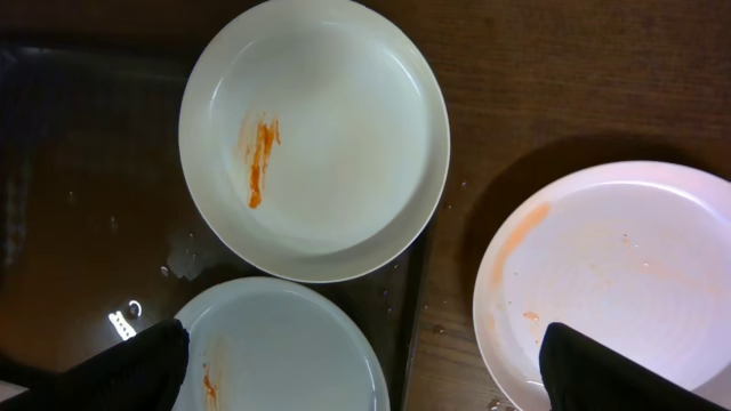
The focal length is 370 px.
In a vertically flipped version of this photo, is the white dirty plate near (608, 258) on the right or left? right
From which side should air be blown at the white dirty plate near (608, 258) to move it toward the photo's middle, right or left? right
If I flick the black tray near (110, 241) sideways toward whichever left-or-right border of the image is farthest, does it go left or right? right
